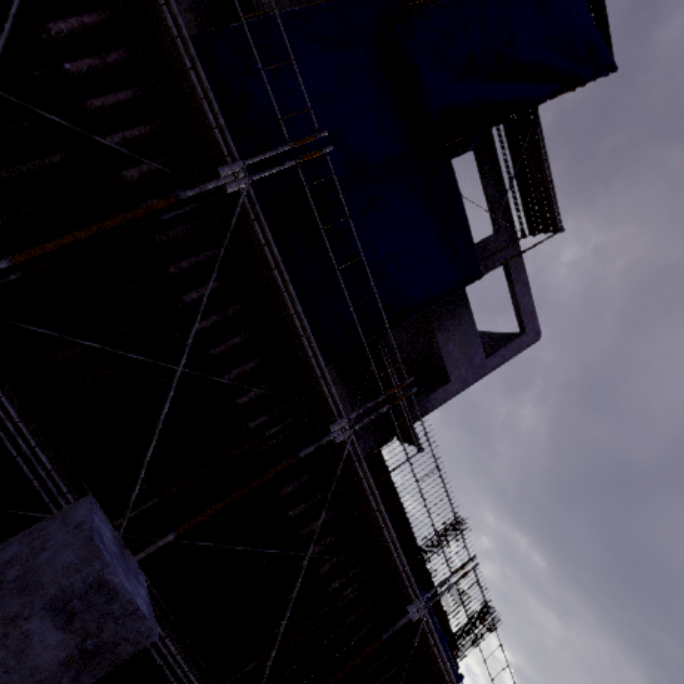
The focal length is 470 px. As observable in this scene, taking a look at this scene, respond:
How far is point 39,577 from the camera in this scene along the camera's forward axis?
5.97 feet

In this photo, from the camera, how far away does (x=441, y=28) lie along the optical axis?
1355 centimetres

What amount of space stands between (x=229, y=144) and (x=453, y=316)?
12123 millimetres

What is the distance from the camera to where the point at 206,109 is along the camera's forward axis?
6.27 m

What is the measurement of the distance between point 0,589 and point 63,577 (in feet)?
0.80

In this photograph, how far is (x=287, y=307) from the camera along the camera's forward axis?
7.52 metres

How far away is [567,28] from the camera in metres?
16.1

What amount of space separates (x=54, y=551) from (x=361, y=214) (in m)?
12.0

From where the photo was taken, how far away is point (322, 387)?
7.31 metres

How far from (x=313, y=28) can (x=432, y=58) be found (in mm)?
3267

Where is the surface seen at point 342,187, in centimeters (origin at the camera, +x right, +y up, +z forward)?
(-7, 388, 1278)

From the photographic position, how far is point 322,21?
40.4ft

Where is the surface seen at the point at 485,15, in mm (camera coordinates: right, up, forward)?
(3849, 8811, 14435)

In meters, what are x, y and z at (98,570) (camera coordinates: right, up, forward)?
(-1.08, -1.02, 1.93)

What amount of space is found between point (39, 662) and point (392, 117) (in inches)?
547

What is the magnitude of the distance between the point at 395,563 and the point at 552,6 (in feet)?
53.8

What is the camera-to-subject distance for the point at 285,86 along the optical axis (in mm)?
11863

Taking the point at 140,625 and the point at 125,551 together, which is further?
the point at 125,551

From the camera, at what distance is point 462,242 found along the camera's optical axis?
48.6ft
